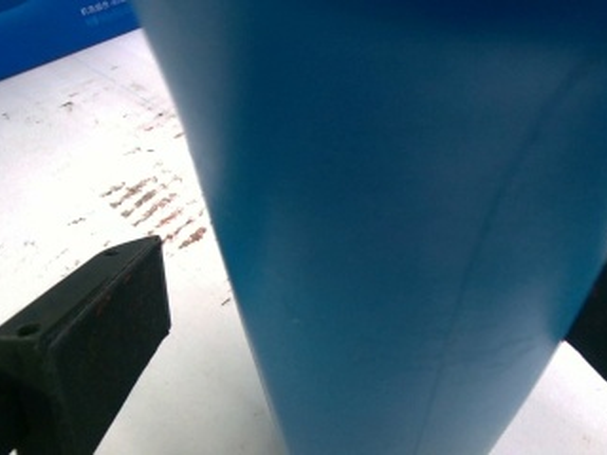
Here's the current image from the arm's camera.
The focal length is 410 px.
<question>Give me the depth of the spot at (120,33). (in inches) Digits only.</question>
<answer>15.5</answer>
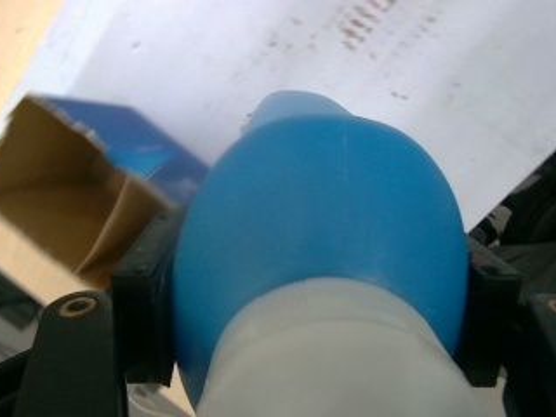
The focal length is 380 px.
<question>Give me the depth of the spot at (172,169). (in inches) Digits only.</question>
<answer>13.2</answer>
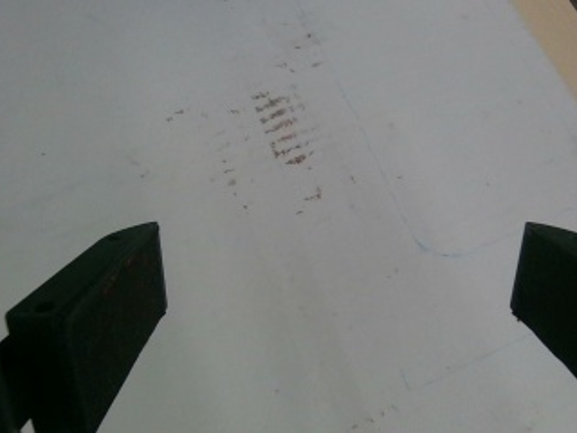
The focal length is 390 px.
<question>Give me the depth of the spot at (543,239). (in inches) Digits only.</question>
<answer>3.3</answer>
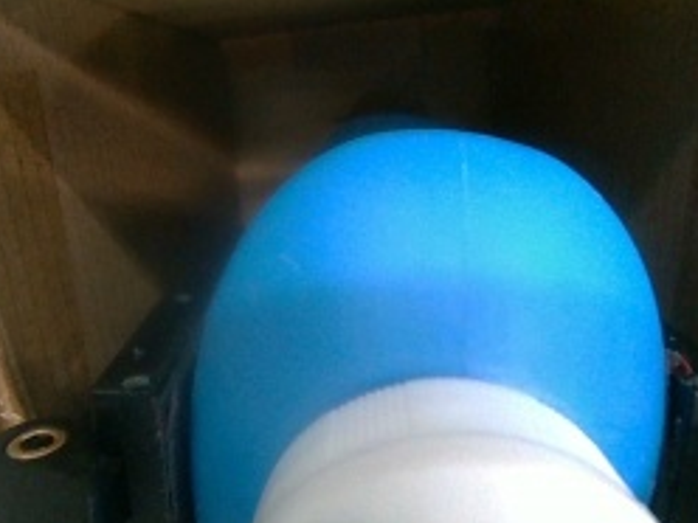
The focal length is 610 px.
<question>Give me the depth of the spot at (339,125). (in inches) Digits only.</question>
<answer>8.5</answer>
